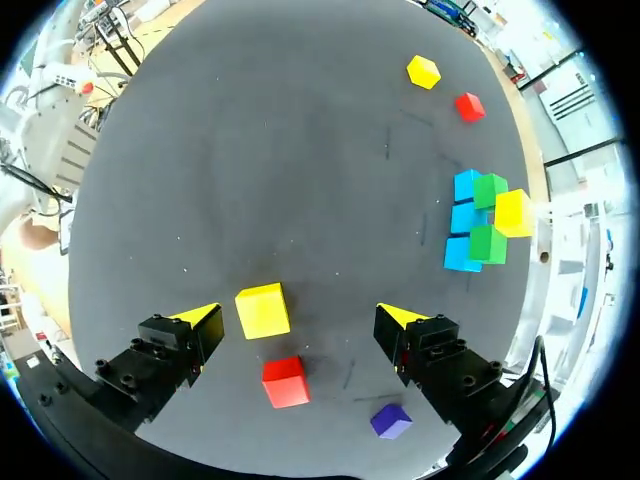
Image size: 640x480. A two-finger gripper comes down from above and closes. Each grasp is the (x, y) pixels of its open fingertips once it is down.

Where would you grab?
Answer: [[232, 310], [300, 298]]

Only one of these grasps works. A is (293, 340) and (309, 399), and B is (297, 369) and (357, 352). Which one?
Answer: A

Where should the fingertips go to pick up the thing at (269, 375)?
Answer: [[256, 381], [316, 369]]

